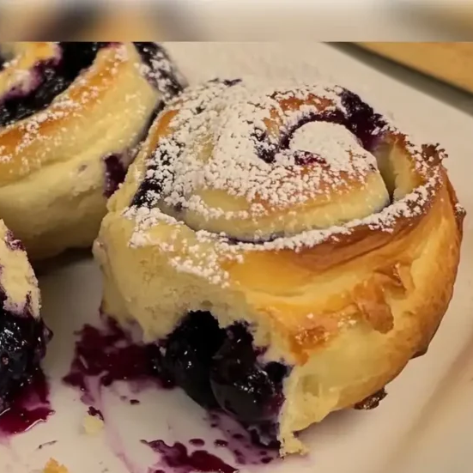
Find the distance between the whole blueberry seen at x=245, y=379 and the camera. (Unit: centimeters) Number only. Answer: 27.5
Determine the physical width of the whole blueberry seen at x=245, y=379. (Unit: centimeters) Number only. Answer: 1.6
